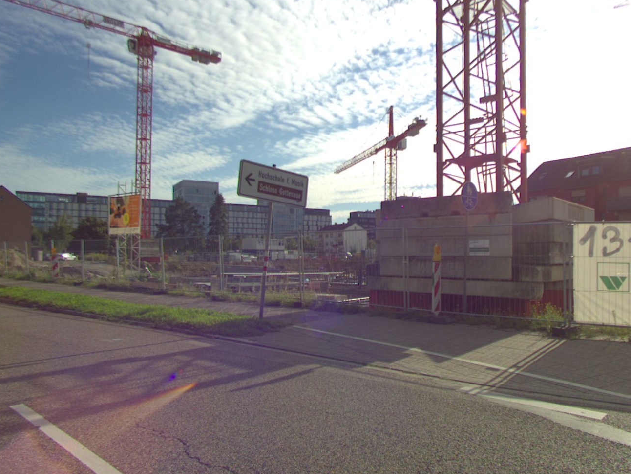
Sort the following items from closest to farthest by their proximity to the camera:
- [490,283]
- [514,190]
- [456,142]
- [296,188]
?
[296,188]
[490,283]
[514,190]
[456,142]

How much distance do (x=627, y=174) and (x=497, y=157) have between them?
46220 millimetres

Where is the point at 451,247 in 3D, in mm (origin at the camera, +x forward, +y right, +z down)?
(12247, 3491, 248)

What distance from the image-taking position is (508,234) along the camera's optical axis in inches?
439

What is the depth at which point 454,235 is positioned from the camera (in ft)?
39.8

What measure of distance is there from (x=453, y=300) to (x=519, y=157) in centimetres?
464

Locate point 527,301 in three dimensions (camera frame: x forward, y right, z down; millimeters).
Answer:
(11313, 5054, 1490)

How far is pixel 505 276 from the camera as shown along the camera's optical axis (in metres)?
11.2

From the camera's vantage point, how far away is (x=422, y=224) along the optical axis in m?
12.8

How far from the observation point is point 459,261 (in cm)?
1202

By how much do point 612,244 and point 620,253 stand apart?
188 millimetres

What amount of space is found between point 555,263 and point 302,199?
6087mm

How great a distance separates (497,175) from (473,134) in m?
1.66

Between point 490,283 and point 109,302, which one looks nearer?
point 490,283

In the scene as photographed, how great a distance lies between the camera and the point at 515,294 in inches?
436

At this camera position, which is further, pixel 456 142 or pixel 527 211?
pixel 456 142

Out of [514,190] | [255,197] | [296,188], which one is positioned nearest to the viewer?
[255,197]

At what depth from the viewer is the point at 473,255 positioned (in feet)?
31.8

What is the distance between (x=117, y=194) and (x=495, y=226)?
68.2ft

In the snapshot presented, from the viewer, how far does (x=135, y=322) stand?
11.2 m

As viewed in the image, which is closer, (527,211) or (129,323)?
(129,323)

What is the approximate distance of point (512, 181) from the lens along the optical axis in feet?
46.9

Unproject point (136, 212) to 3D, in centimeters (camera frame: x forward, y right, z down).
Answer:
(2485, -883, -118)
